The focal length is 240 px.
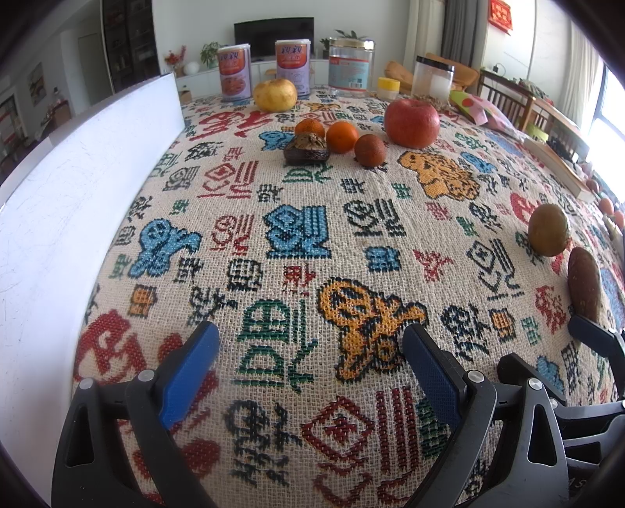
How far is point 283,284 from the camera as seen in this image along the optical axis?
13.1 centimetres

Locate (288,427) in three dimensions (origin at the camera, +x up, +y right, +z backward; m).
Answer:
(-0.073, -0.009, -0.085)

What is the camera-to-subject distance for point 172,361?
0.07m

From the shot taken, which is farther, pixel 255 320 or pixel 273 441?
pixel 255 320

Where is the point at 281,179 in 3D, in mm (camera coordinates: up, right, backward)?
(67, -23, -194)

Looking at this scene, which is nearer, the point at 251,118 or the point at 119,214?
the point at 119,214

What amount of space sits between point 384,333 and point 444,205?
0.13 m

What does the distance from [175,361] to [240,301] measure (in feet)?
0.18

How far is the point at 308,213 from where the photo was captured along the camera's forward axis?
0.547ft

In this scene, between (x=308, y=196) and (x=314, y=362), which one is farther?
(x=308, y=196)

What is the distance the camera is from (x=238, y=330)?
0.374ft

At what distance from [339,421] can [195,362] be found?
6.5 cm

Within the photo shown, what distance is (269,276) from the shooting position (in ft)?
0.44

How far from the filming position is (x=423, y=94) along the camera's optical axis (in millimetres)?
371

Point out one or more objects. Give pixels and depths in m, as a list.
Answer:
- apple [412, 123]: 0.210 m

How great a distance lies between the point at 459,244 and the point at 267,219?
0.14 m

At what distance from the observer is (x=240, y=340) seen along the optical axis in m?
0.11

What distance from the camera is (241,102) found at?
0.36 metres
